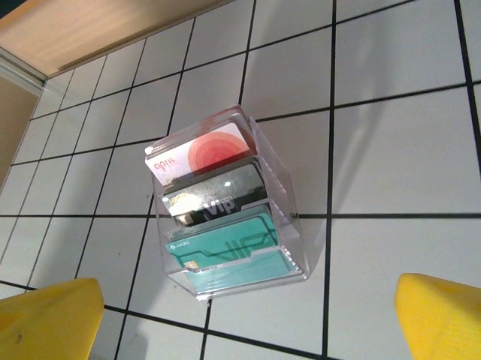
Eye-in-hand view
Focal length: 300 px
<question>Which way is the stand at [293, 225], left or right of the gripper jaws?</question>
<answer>I'm going with right.</answer>
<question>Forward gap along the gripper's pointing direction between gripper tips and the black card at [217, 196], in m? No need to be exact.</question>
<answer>The black card at [217, 196] is 0.13 m ahead.</answer>
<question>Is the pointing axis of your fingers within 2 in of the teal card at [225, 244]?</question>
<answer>no</answer>
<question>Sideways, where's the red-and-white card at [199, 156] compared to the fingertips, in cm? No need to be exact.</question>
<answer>Approximately 3 cm left.</answer>
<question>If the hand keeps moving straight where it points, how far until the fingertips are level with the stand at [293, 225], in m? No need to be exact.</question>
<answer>0.12 m.</answer>
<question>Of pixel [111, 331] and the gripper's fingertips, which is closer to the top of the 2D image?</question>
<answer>The gripper's fingertips are nearer the top of the 2D image than pixel [111, 331].</answer>
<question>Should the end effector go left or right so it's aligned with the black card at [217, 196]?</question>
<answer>Left, no doubt.</answer>
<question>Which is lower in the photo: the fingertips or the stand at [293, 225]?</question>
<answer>In the photo, the fingertips appear lower than the stand at [293, 225].</answer>
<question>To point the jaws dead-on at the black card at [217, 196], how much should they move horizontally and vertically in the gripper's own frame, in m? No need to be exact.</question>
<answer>Shift 0.02 m left and 0.04 m down.</answer>
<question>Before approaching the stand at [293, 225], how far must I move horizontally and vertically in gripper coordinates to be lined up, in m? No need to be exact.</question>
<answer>Aligning the claw with the stand at [293, 225] in the gripper frame takes 0.04 m right and 0.06 m down.</answer>
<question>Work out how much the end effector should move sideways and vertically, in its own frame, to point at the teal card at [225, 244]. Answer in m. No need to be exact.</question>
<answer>The gripper should go 0.01 m left and 0.07 m down.</answer>
